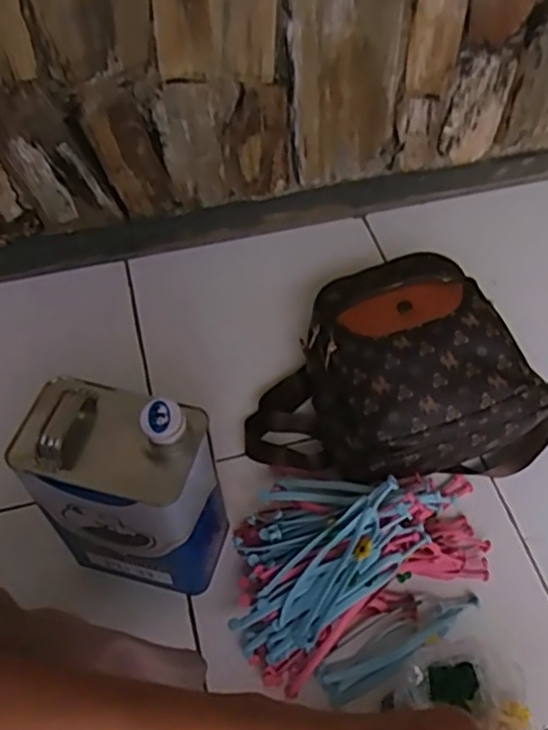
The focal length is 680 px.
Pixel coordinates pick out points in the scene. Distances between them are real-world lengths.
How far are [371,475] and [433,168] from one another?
0.57m

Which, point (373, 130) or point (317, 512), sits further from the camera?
point (373, 130)

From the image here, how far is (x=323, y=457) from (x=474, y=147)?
0.58 metres

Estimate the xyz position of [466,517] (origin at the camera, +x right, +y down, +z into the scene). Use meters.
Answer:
(0.229, 0.182, 0.794)

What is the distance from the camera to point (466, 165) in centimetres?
110.9

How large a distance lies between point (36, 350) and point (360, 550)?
662 millimetres

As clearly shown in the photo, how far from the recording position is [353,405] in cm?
77.8

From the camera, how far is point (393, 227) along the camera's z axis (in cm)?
111.4

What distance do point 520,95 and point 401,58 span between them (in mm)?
207

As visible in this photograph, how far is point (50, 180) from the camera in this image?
0.95 metres

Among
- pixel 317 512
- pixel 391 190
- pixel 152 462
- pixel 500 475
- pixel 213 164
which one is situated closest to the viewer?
pixel 152 462

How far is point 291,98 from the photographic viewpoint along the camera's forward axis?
0.96 m

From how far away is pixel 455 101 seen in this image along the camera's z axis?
3.349 feet

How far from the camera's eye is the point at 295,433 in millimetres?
877

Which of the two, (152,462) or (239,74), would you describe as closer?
(152,462)

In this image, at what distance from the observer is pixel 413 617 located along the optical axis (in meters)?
0.73

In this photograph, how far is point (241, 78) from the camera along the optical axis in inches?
36.24

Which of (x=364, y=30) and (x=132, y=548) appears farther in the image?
(x=364, y=30)

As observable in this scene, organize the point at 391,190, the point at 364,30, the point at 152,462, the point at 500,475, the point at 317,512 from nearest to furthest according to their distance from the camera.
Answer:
the point at 152,462 < the point at 317,512 < the point at 500,475 < the point at 364,30 < the point at 391,190

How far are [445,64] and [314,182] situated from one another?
0.817 ft

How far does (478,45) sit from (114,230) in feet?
1.92

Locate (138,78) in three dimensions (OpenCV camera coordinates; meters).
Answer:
(-0.175, -0.368, 0.891)

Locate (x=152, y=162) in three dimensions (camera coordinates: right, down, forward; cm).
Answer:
(-17.1, -28.5, 97.0)
